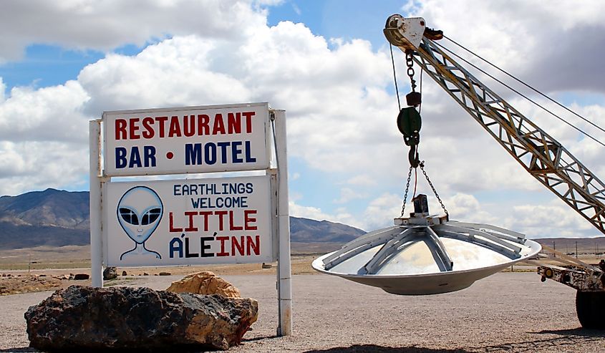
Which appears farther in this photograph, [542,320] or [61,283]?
[61,283]

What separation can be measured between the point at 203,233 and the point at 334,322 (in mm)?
4133

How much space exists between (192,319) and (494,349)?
4984 mm

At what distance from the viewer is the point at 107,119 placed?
15023 millimetres

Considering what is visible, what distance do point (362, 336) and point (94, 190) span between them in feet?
20.2

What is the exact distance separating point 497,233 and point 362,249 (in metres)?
2.41

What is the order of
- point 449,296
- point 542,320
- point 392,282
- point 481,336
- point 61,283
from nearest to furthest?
point 392,282, point 481,336, point 542,320, point 449,296, point 61,283

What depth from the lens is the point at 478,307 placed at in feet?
64.9

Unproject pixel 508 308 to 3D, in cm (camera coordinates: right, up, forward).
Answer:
(555, -354, 1961)

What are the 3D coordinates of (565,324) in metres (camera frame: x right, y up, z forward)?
(5.68, -3.19, 15.75)

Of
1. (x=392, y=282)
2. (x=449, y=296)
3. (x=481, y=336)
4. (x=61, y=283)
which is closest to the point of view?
(x=392, y=282)

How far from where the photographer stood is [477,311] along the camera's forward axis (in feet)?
61.0

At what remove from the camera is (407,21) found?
16.2 meters

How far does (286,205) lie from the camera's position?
1448cm

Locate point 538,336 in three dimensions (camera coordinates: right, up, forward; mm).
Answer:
(4411, -2981, 13609)

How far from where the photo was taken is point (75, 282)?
4022 cm

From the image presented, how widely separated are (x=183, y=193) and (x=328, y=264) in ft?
13.2

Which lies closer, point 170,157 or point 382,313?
point 170,157

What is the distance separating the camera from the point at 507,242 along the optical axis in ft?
38.1

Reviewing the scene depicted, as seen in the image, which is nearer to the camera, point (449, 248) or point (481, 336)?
point (449, 248)

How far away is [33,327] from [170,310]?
7.46ft

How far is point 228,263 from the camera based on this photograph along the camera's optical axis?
14523mm

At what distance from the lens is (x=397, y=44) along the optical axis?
16.3 metres
